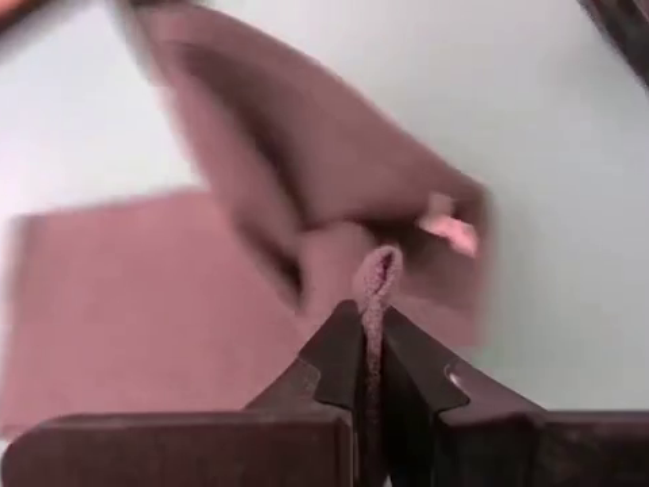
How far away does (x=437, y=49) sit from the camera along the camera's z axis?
379 mm

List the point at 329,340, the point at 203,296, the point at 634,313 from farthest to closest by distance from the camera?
1. the point at 203,296
2. the point at 634,313
3. the point at 329,340

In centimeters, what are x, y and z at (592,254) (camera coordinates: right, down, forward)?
(18.0, 0.8, 29.2)

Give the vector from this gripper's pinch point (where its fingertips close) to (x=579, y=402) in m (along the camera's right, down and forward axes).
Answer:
(0.149, 0.079, 0.160)

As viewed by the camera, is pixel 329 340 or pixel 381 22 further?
pixel 381 22

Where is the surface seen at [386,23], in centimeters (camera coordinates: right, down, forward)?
(5.7, -20.2, 40.4)

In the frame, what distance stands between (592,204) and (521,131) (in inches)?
2.99

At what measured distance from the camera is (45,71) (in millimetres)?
560

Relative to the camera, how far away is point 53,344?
1.390ft

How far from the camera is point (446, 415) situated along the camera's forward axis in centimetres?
5.7

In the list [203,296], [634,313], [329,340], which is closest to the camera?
[329,340]

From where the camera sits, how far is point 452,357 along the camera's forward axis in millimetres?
75

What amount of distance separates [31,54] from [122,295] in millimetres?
400

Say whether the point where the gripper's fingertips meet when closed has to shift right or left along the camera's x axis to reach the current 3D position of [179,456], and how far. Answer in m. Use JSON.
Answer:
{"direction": "left", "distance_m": 0.022}

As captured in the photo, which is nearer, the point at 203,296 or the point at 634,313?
the point at 634,313

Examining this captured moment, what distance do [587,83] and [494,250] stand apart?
14.6cm

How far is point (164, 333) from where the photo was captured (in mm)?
382

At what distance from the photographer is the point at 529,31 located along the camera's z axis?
1.160 feet

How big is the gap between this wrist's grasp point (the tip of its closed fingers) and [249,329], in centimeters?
25.2

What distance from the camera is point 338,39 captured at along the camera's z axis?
41.7 centimetres

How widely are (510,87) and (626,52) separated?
81 millimetres

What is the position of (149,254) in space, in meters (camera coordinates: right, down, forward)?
(-0.166, 0.011, 0.414)

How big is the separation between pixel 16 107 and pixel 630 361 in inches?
27.57

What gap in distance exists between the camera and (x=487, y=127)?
34.4cm

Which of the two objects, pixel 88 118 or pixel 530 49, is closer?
pixel 530 49

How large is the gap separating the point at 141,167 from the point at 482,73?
1.116 feet

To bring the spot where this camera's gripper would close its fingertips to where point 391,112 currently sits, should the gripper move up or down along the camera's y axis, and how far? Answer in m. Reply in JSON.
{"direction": "up", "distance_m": 0.132}
